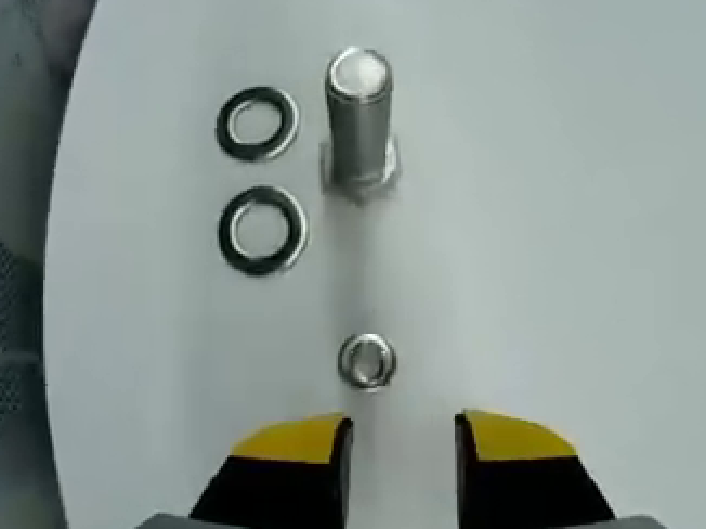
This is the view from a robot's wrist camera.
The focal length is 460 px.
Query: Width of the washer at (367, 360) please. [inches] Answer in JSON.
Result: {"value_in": 0.8}
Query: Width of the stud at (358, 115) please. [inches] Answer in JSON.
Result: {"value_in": 0.7}
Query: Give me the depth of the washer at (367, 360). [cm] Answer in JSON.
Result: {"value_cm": 16.3}
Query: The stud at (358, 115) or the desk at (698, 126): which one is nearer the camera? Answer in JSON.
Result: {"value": "stud"}
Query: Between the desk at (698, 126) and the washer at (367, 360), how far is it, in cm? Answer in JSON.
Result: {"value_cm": 20.8}
